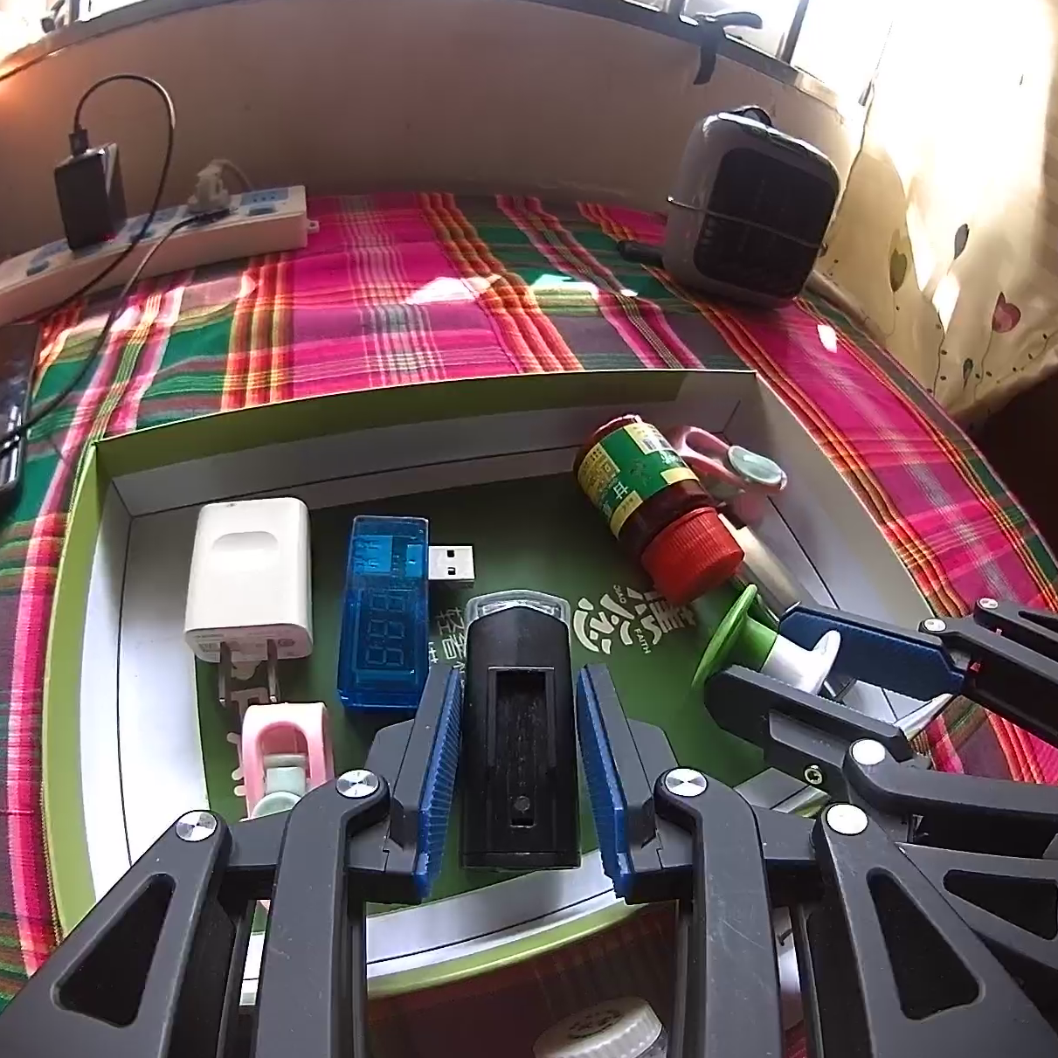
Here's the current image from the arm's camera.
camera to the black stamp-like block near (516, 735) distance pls about 10.5 centimetres
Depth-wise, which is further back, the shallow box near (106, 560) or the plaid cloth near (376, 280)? the plaid cloth
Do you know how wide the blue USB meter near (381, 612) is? about 2.1 centimetres
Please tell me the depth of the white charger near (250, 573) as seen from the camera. about 12.2 centimetres
